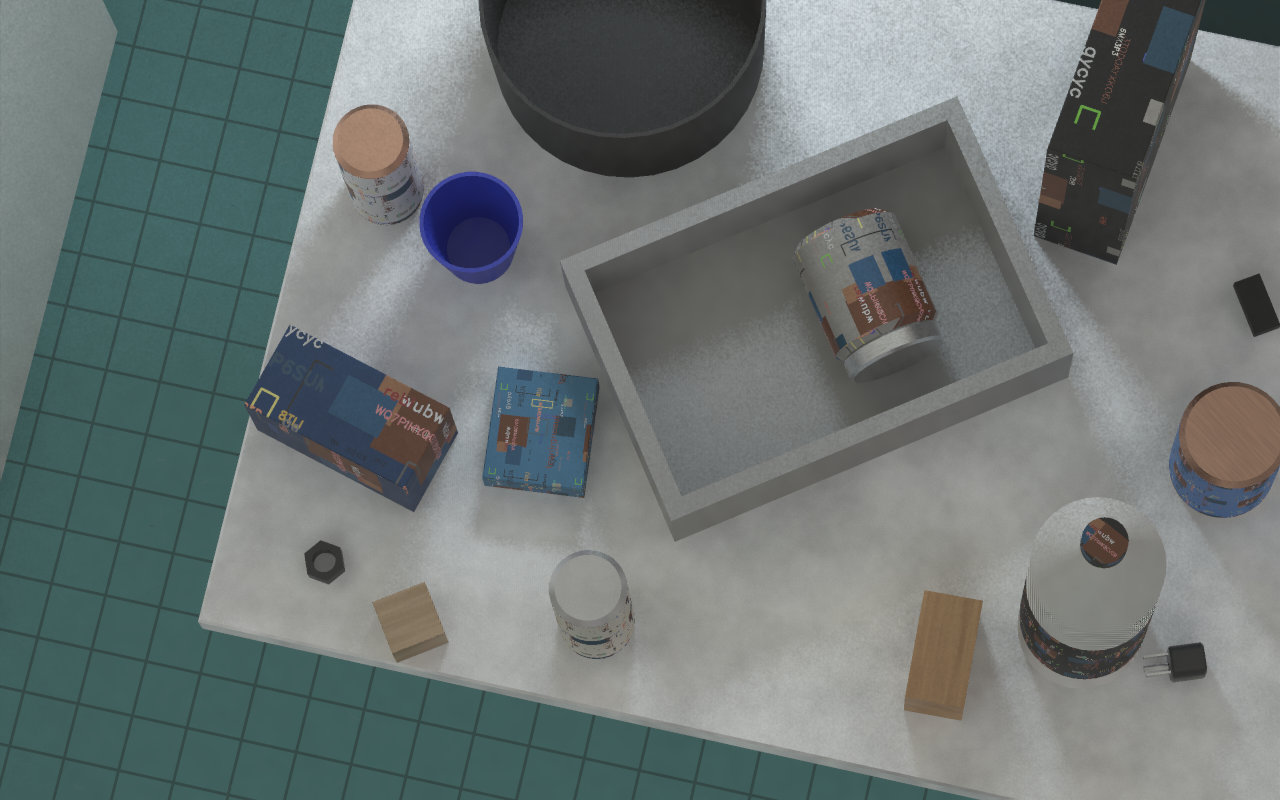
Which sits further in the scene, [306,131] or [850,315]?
[306,131]

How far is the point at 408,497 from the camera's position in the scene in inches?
134.50

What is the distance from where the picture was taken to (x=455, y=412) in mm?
3480

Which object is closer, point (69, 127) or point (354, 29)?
point (354, 29)

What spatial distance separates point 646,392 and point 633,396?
75mm

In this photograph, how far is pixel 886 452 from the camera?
345.9 cm

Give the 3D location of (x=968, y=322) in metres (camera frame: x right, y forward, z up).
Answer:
(0.231, 3.478, 0.055)

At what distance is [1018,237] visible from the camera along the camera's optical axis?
341.5cm

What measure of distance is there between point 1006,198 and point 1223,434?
26.5 cm

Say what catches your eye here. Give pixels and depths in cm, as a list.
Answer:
- jar (869, 294): 340.5 cm
- block (410, 622): 340.9 cm

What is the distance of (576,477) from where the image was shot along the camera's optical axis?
135.36 inches

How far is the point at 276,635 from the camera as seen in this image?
3450mm

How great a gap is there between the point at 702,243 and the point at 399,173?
23.0cm

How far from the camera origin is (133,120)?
4226 mm

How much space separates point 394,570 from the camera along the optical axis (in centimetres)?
345.7

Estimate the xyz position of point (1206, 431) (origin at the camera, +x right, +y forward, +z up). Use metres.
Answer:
(0.384, 3.345, -0.021)

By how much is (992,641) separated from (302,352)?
0.52 m
